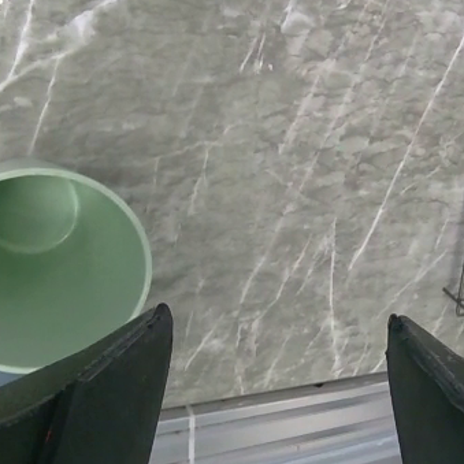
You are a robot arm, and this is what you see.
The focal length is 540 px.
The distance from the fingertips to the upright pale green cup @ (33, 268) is 0.219 m.
